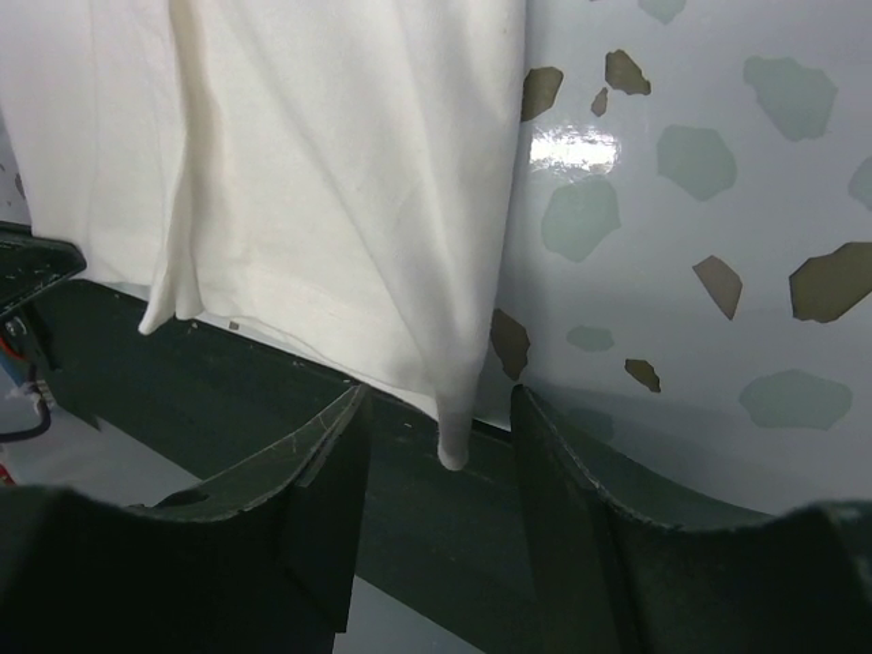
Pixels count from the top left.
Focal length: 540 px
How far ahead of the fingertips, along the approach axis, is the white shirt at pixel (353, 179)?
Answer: 31 mm
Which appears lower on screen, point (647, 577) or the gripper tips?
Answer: point (647, 577)
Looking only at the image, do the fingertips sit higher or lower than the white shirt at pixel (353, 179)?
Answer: lower
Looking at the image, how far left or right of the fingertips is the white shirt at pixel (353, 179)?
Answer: left 21 mm
